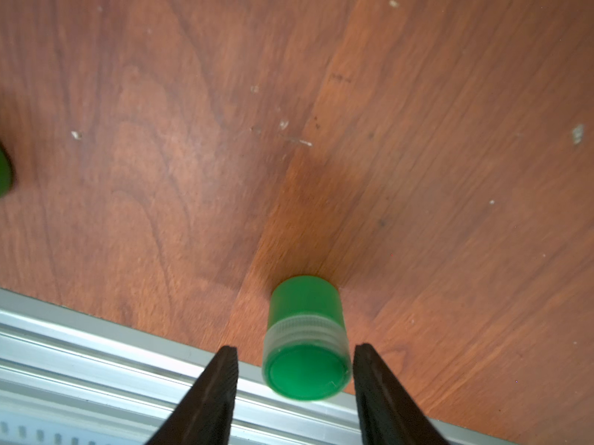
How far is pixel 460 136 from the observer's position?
0.087m

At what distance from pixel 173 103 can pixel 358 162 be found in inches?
2.60

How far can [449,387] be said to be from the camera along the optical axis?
0.495 feet

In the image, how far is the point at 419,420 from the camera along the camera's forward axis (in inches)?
2.50

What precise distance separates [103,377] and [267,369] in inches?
4.70

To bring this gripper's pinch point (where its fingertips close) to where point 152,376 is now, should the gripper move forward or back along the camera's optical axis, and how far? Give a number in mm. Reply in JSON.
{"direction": "forward", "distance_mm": 51}

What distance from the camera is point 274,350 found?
9.1 cm

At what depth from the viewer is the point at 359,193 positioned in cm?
9.6

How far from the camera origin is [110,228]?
0.103 metres

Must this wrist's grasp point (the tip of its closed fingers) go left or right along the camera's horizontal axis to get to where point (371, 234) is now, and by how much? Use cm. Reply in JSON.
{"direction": "right", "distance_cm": 2.9}

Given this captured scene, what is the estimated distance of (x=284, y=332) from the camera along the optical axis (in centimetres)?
9.2

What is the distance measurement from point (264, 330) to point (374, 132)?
10.2 cm

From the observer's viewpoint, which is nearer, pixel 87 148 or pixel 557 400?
pixel 87 148

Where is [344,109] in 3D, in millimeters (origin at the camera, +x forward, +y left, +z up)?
(83, -16, 35)

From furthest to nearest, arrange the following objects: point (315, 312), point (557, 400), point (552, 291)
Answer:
point (557, 400)
point (552, 291)
point (315, 312)

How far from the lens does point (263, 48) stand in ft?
0.249

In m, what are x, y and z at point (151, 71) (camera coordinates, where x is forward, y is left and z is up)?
(0.079, 0.046, 0.045)

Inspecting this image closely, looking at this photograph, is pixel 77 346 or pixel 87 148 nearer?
pixel 87 148

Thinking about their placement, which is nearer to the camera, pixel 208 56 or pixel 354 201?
pixel 208 56

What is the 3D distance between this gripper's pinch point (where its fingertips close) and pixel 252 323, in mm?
39

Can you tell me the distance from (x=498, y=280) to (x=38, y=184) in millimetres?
195

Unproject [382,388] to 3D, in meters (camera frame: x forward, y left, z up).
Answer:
(0.074, -0.025, -0.046)

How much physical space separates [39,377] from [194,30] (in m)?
0.195

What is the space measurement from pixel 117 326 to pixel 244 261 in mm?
80

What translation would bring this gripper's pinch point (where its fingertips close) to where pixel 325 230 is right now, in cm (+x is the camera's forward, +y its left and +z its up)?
(0.7, -1.0, 4.6)

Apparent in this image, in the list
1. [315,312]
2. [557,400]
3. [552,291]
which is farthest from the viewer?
[557,400]

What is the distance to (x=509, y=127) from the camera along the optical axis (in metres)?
0.086
